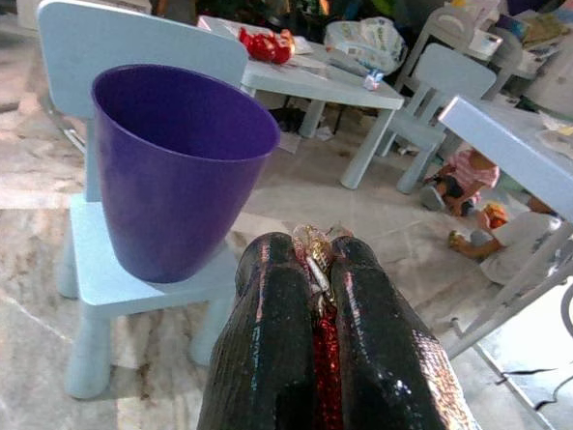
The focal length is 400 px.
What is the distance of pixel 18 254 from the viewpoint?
0.981 m

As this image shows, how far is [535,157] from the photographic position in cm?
49.2

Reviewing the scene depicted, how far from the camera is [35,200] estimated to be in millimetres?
1123

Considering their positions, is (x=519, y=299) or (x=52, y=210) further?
(x=52, y=210)

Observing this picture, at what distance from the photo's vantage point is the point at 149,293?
682 mm

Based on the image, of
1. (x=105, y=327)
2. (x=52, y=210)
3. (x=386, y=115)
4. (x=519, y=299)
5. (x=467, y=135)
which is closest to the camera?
(x=467, y=135)

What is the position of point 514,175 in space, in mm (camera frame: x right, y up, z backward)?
(298, 52, -513)

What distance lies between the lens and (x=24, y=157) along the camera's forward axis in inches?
48.73

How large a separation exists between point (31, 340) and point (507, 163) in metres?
0.966

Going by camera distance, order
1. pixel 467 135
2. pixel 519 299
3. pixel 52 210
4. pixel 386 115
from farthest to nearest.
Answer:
pixel 386 115 → pixel 52 210 → pixel 519 299 → pixel 467 135

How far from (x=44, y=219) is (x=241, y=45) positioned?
74.1cm

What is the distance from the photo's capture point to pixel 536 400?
4.088ft

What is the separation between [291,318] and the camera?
6.3 centimetres

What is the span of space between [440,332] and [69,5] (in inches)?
51.93

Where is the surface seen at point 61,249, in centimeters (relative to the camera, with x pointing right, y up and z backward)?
(-59.9, -9.2, -103.1)

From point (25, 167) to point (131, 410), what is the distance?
0.843 m

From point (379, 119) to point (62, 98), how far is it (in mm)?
1236

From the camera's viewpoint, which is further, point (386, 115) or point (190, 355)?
point (386, 115)

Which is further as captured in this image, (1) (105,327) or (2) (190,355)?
(2) (190,355)

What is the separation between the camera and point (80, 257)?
2.278ft

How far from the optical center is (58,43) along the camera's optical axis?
0.634 meters

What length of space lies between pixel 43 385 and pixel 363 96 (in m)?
1.279

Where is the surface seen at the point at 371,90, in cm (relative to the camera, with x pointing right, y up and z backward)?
(32.1, 47.3, -148.7)
